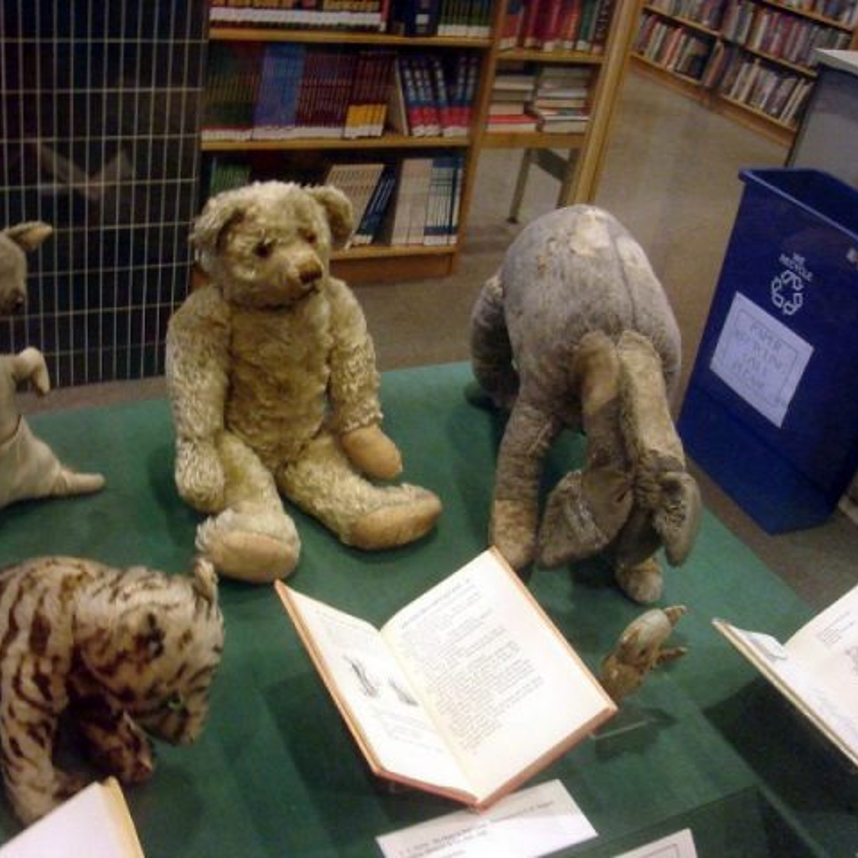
distance between the stuffed tiger at pixel (49, 662) and the open book at pixel (454, 683) (m) ... 0.38
camera proximity the teddy bear at pixel (281, 390) vs the stuffed tiger ... stuffed tiger
range delta point (740, 508) minus the open book at pixel (454, 683) (m) ... 0.68
